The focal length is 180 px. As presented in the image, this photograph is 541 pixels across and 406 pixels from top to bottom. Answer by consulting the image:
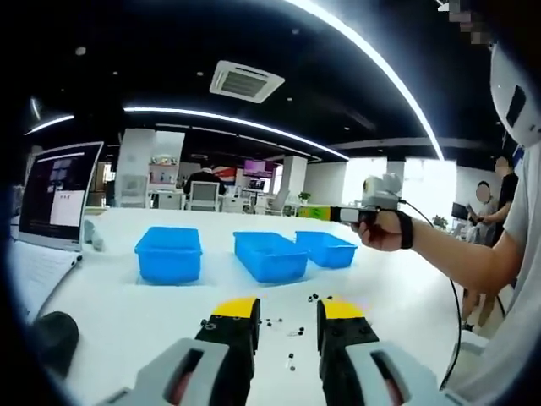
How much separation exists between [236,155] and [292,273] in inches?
207.03

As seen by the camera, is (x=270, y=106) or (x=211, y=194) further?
(x=270, y=106)

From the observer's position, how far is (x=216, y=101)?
2.61 meters

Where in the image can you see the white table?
(127, 313)

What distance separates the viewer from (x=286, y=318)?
0.21 meters

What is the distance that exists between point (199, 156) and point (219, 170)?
2.503 ft

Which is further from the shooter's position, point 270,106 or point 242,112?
point 242,112

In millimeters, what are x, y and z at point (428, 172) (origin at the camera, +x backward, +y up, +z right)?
(-3363, 1206, 3754)

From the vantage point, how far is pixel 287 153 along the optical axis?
16.994ft

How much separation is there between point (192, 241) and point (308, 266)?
0.944 feet

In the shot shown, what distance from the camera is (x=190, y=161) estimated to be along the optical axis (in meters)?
4.45

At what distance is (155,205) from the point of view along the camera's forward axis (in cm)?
259.1

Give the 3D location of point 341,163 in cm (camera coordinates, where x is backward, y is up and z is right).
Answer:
(-493.0, 166.1, 172.8)

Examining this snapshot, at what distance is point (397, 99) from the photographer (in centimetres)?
183.3

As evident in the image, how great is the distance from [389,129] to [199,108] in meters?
3.95

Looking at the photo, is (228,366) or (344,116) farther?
(344,116)

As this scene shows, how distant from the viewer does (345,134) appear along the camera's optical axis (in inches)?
147.66

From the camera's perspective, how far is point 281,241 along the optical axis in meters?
0.45
